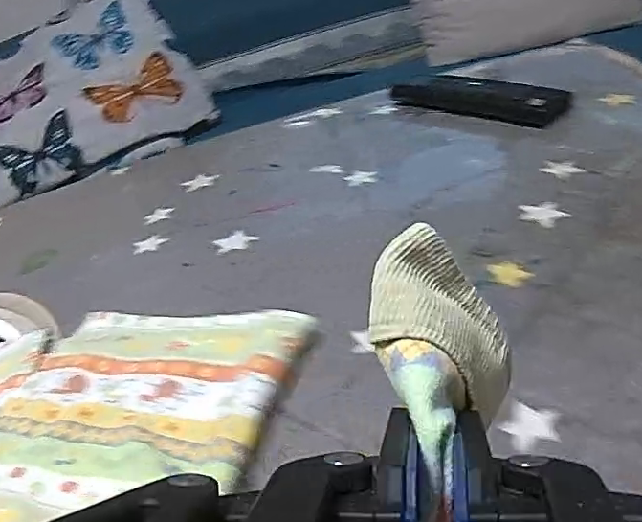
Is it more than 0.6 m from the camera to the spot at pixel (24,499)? no
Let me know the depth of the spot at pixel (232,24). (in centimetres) ~185.3 cm
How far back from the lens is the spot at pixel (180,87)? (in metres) ~1.713 m
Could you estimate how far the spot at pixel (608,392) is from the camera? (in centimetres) ~26.3 cm
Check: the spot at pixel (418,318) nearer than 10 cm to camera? no
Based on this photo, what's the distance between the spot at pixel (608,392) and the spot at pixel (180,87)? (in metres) ~1.598 m
